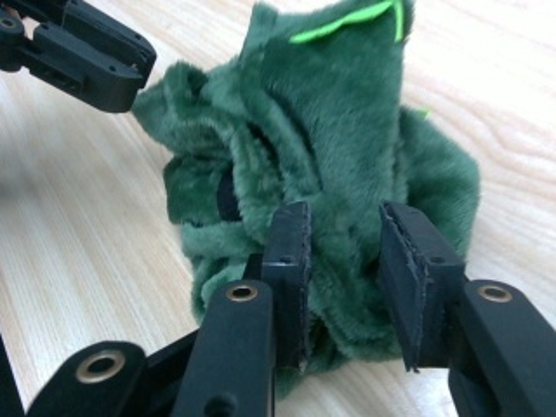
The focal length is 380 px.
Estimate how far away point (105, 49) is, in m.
0.172
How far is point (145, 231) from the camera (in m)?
0.208
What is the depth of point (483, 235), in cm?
17.0
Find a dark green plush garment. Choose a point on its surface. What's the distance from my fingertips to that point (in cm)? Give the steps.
Where the fingertips would meet: at (342, 230), depth: about 11.2 cm
Dark green plush garment: at (291, 120), depth: about 12.8 cm
Forward = object depth - fingertip depth = 12.8 - 11.2 = 1.6 cm
Right of the fingertips: about -1.6 cm
Down from the fingertips: about -3.6 cm
Straight-line distance = sqrt(forward^2 + right^2 + down^2) = sqrt(1.6^2 + (-1.6)^2 + (-3.6)^2) = 4.3 cm
